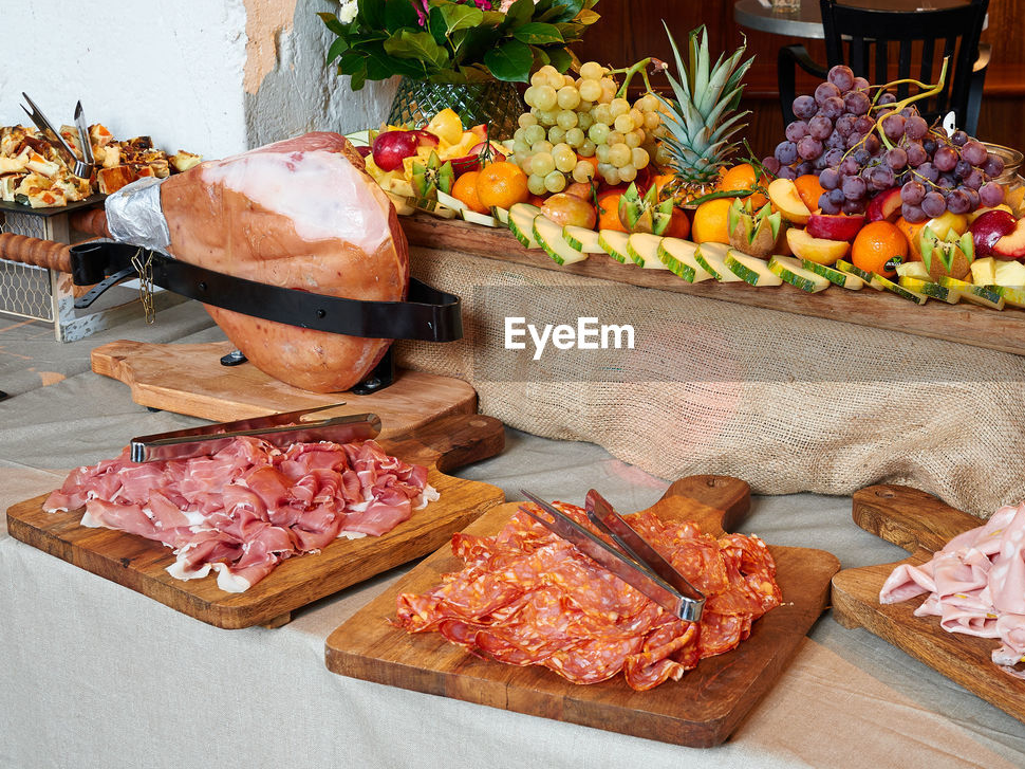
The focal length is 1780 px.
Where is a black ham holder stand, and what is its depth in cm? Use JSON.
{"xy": [276, 303], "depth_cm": 183.3}
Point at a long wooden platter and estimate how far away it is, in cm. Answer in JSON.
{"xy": [868, 308], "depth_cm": 168.7}
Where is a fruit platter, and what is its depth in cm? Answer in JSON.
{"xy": [797, 212], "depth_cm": 175.9}
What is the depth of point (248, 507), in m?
1.553
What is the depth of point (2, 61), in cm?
238.3
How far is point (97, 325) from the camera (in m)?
2.124
